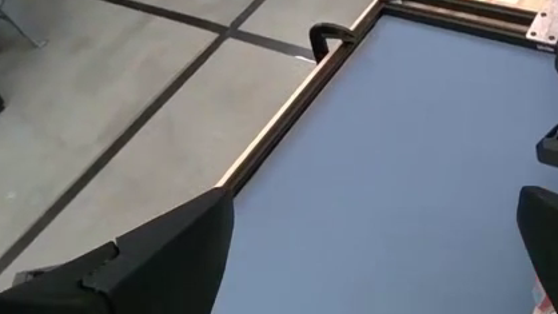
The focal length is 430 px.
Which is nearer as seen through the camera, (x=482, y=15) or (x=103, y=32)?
(x=482, y=15)

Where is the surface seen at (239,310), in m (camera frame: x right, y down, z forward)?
(-0.048, 0.198, 0.583)

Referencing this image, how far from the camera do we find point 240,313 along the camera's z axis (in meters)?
0.580

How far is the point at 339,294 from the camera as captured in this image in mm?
553

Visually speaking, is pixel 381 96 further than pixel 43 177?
No

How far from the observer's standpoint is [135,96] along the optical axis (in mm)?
2181

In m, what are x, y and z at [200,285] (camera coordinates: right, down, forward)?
(-0.015, 0.026, 0.092)

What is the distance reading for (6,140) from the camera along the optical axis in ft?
7.365

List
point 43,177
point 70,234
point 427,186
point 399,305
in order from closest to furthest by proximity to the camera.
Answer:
point 399,305 → point 427,186 → point 70,234 → point 43,177

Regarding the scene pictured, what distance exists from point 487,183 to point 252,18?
1.953 m

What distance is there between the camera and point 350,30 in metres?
0.799

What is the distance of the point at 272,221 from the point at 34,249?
59.31 inches

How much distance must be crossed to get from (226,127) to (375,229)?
1.369m

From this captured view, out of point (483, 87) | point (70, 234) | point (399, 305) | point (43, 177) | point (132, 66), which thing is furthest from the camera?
point (132, 66)

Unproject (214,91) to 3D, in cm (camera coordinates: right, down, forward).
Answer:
(-29.3, -30.6, 205.0)

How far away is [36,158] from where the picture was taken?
2.112 metres

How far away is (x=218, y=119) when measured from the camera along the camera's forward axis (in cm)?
193.4

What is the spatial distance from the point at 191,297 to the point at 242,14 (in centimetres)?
241.7

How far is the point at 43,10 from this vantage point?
2962 millimetres

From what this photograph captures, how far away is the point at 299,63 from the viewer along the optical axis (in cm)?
200.1

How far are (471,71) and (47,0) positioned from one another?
10.227 feet

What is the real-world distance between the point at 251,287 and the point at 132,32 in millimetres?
2254

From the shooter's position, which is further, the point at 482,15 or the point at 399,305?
the point at 482,15
